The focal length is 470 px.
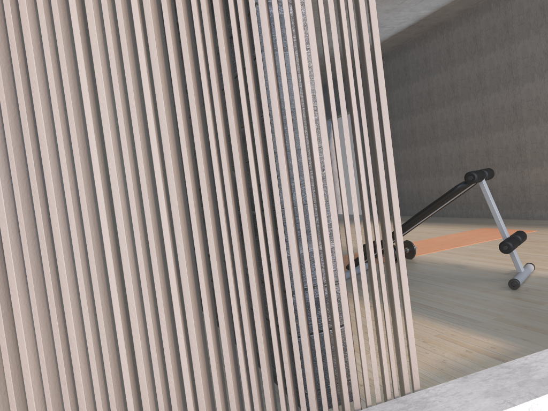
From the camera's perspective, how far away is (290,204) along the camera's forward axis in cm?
111

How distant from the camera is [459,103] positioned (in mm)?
6603

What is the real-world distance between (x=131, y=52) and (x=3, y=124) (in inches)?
11.4

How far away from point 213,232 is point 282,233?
0.53 ft

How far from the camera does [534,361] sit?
4.21ft

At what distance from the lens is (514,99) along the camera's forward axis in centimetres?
576

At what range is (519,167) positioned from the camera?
5815mm

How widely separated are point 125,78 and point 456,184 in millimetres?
6567

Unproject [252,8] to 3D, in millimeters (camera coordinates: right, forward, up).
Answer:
(-48, 1073, 444)

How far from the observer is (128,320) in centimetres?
102

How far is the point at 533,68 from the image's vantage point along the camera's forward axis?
5.46m

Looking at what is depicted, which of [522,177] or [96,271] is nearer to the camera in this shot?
[96,271]

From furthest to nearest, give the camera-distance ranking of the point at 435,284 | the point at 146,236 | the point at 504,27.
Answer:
the point at 504,27 → the point at 435,284 → the point at 146,236

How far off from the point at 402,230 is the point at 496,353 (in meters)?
1.45

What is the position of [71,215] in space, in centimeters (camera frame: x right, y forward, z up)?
(-40, 94, -2)

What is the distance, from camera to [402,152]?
7.95 meters

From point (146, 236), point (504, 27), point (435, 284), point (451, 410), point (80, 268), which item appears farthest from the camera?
point (504, 27)

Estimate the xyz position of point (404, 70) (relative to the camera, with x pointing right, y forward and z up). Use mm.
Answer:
(2093, 7623, 2162)

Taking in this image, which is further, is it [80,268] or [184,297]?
[184,297]

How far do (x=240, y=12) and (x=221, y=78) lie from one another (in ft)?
3.53

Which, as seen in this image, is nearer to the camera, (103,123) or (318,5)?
(103,123)

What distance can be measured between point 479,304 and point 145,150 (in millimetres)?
2321

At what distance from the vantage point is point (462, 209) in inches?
269
